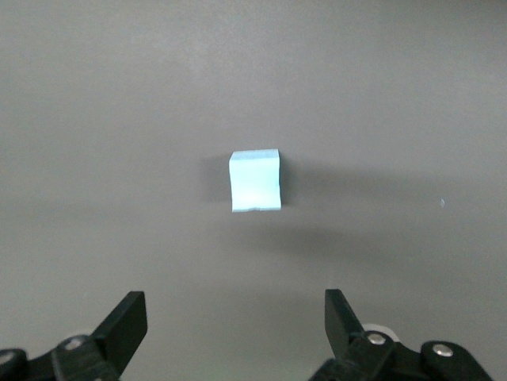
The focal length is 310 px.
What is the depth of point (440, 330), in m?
0.470
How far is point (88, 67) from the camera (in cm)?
38.5
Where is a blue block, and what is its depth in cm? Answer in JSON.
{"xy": [256, 181], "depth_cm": 37.9}
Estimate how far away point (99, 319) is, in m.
0.496
